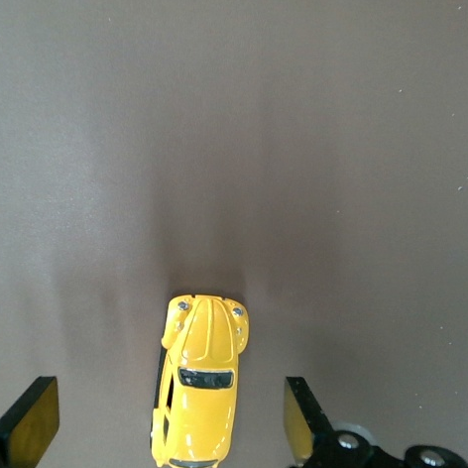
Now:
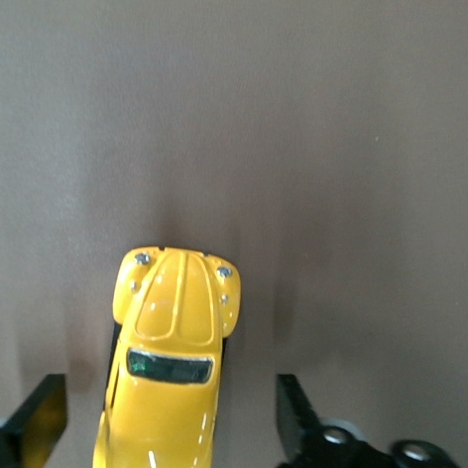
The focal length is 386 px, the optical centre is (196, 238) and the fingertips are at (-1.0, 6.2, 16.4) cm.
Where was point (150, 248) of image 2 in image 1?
[185, 296]
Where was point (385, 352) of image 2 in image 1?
[345, 356]
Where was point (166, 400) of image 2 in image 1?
[205, 400]
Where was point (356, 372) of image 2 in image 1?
[326, 371]
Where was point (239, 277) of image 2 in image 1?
[247, 314]
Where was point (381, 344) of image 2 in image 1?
[343, 351]
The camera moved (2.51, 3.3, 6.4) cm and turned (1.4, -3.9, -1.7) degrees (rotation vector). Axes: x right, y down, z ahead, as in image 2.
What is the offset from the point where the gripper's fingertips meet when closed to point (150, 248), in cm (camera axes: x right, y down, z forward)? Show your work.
Match in image 1: (185, 296)
Lens distortion: small
With the camera's turn undone = (185, 296) rotated by (-1.4, 3.9, 1.7) degrees = (209, 306)
Shift in x = 209 - 150 = 59 px
Pixels from centre = 209 - 196 = 13 px
Depth = (focal length * move right - pixels from centre * move ahead) / shift = (386 * 2.51 - 13 * 6.4) / 59 = (968.86 - 83.2) / 59 = 885.66 / 59 = 15.0 cm
Right of the camera = (x - centre x) * depth / focal length = (150 - 196) * 15.0 / 386 = -1.8 cm
Down from the camera = (y - centre y) * depth / focal length = (248 - 238) * 15.0 / 386 = 0.4 cm
From the fingertips = (right, down, depth) - fingertips = (-1.8, 0.4, 15.0) - (-1.0, 6.2, 16.4) = (-0.8, -5.8, -1.4) cm
Between the fingers? no
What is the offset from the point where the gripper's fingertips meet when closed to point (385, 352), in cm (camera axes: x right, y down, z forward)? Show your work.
Match in image 1: (345, 356)
Lens distortion: small
With the camera's turn undone = (345, 356) rotated by (-1.4, 3.9, 1.7) degrees = (374, 375)
Shift in y = 375 - 352 = 23 px
Pixels from centre = 375 - 238 = 137 px
Depth = (focal length * move down - pixels from centre * move ahead) / shift = (386 * 3.3 - 137 * 6.4) / 23 = (1273.8 - 876.8) / 23 = 397 / 23 = 17.3 cm
Right of the camera = (x - centre x) * depth / focal length = (385 - 196) * 17.3 / 386 = 8.5 cm
Down from the camera = (y - centre y) * depth / focal length = (352 - 238) * 17.3 / 386 = 5.1 cm
From the fingertips = (right, down, depth) - fingertips = (8.5, 5.1, 17.3) - (-1.0, 6.2, 16.4) = (9.5, -1.1, 0.9) cm
Between the fingers? no
